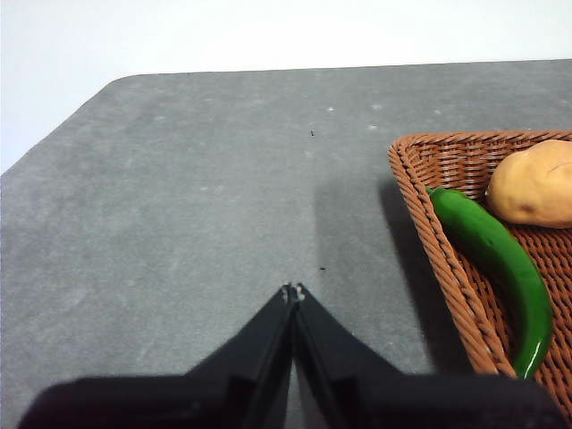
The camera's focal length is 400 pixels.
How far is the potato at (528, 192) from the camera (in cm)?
29.3
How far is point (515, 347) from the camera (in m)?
0.224
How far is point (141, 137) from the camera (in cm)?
50.4
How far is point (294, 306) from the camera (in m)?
0.113
